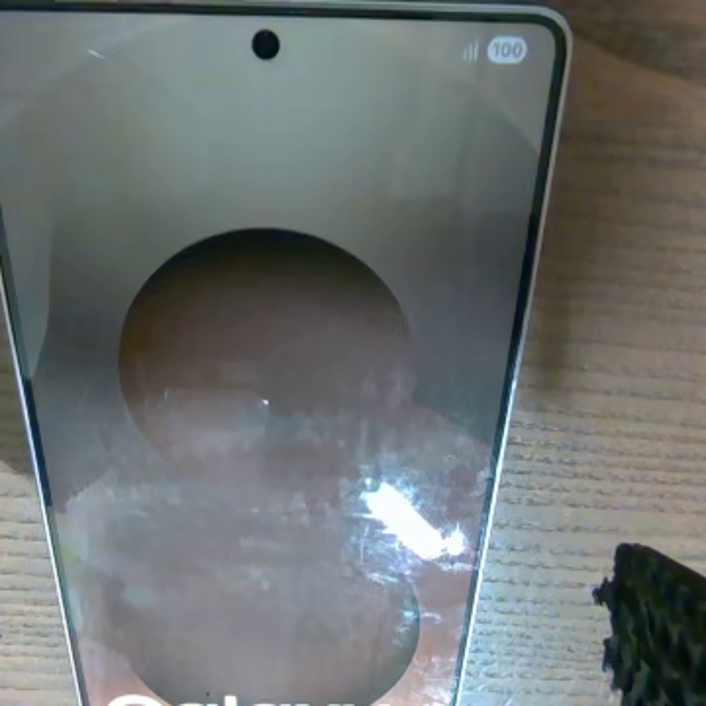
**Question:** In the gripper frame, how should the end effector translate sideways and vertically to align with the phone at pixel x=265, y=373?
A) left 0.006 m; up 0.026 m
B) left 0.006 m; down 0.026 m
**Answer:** A)

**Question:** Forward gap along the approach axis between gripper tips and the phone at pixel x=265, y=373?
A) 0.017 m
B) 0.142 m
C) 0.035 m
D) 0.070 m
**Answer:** A)

